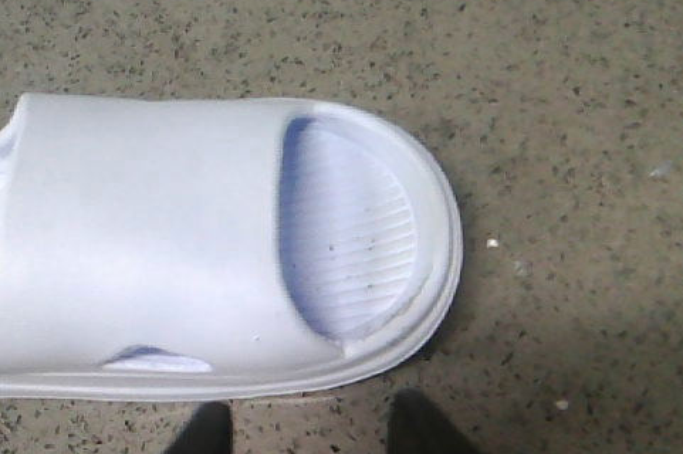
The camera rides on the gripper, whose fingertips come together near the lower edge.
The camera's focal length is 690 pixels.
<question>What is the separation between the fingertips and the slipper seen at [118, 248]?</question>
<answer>Roughly 9.2 cm.</answer>
